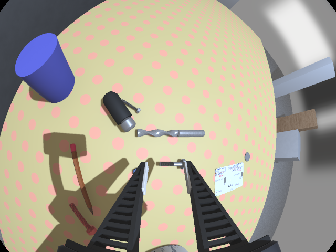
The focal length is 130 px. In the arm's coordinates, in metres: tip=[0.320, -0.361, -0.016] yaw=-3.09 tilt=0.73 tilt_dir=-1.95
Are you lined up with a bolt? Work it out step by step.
Bolt: at (174, 164)
Going straight down, the gripper lands at: (152, 160)
Gap right in the picture: about 0.027 m
Gap up in the picture: about -0.005 m
Picture right, in the arm's axes = (cos(yaw), sin(yaw)) = (cos(-3.09), sin(-3.09)) = (-0.999, -0.052)
Picture up, in the arm's axes = (-sin(yaw), cos(yaw)) = (0.052, -0.999)
Move = gap right * picture right + gap up * picture up = 0.027 * (-0.999, -0.052) + (-0.005) * (0.052, -0.999) = (-0.027, 0.004) m
New position = tip + move = (0.320, -0.361) + (-0.027, 0.004) = (0.293, -0.357) m
Distance to move = sqrt((-0.027)^2 + 0.004^2) = 0.027 m
Lined up (within 0.02 m)? 0.027 >= 0.02, so no
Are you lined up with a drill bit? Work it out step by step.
Drill bit: at (171, 133)
Going straight down, the gripper lands at: (152, 160)
Gap right in the picture: about 0.025 m
Gap up in the picture: about 0.038 m
Picture right, in the arm's axes = (cos(yaw), sin(yaw)) = (cos(-3.09), sin(-3.09)) = (-0.999, -0.052)
Picture up, in the arm's axes = (-sin(yaw), cos(yaw)) = (0.052, -0.999)
Move = gap right * picture right + gap up * picture up = 0.025 * (-0.999, -0.052) + 0.038 * (0.052, -0.999) = (-0.023, -0.039) m
New position = tip + move = (0.320, -0.361) + (-0.023, -0.039) = (0.297, -0.400) m
Distance to move = sqrt((-0.023)^2 + (-0.039)^2) = 0.045 m
Lined up (within 0.02 m)? 0.045 >= 0.02, so no
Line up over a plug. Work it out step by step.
Plug: at (118, 110)
Going straight down, the gripper lands at: (152, 160)
Gap right in the picture: about -0.046 m
Gap up in the picture: about 0.058 m
Picture right, in the arm's axes = (cos(yaw), sin(yaw)) = (cos(-3.09), sin(-3.09)) = (-0.999, -0.052)
Picture up, in the arm's axes = (-sin(yaw), cos(yaw)) = (0.052, -0.999)
Move = gap right * picture right + gap up * picture up = -0.046 * (-0.999, -0.052) + 0.058 * (0.052, -0.999) = (0.049, -0.056) m
New position = tip + move = (0.320, -0.361) + (0.049, -0.056) = (0.369, -0.417) m
Distance to move = sqrt(0.049^2 + (-0.056)^2) = 0.074 m
Lined up already (within 0.02 m)? 0.074 >= 0.02, so no
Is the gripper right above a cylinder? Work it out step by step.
Cylinder: at (48, 69)
Going straight down, the gripper lands at: (152, 160)
Gap right in the picture: about -0.125 m
Gap up in the picture: about 0.085 m
Picture right, in the arm's axes = (cos(yaw), sin(yaw)) = (cos(-3.09), sin(-3.09)) = (-0.999, -0.052)
Picture up, in the arm's axes = (-sin(yaw), cos(yaw)) = (0.052, -0.999)
Move = gap right * picture right + gap up * picture up = -0.125 * (-0.999, -0.052) + 0.085 * (0.052, -0.999) = (0.129, -0.078) m
New position = tip + move = (0.320, -0.361) + (0.129, -0.078) = (0.449, -0.439) m
Distance to move = sqrt(0.129^2 + (-0.078)^2) = 0.151 m
Lined up (within 0.02 m)? 0.151 >= 0.02, so no
